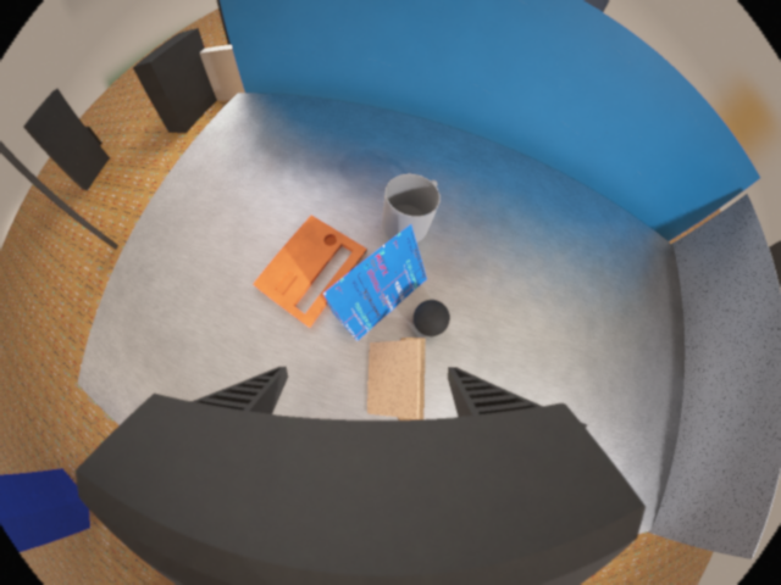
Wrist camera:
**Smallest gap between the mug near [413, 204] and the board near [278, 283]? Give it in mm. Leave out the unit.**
47

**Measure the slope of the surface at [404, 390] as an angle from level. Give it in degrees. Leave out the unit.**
37

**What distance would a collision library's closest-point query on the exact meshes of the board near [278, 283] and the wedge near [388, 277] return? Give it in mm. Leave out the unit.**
14

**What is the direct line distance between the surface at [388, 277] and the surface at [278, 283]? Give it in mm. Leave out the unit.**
180

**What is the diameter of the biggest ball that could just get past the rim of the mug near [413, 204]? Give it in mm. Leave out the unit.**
83

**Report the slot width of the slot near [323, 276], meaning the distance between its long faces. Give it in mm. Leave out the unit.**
25

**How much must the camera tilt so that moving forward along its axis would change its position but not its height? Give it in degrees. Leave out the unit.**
71

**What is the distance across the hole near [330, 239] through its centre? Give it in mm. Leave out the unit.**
23

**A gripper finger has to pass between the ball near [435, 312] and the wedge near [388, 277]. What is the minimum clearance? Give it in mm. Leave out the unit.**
31

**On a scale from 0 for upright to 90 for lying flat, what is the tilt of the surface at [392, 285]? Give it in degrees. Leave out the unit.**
32

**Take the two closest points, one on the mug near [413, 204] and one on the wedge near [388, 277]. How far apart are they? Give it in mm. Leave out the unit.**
19

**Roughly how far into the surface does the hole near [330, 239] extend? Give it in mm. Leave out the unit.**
11

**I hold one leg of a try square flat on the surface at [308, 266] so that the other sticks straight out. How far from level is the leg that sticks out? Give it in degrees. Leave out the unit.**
90

